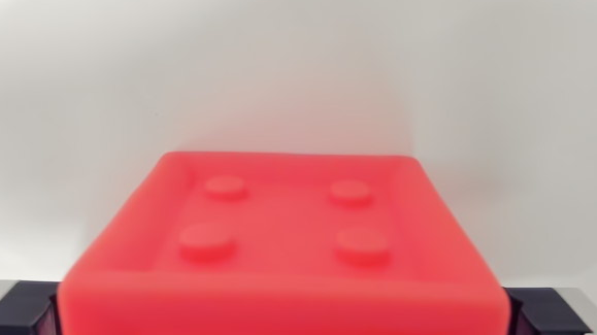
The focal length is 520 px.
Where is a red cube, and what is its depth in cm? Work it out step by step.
Location: (260, 279)
Opposite edges: (65, 279), (494, 279)
Span in pixels = 494 - 65 = 429 px
True span ~ 5.6 cm
Depth = focal length * true span / span in pixels = 520 * 5.6 / 429 = 6.8 cm
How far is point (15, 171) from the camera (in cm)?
11.2
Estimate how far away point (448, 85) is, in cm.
10.5
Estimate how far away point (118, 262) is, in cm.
7.1
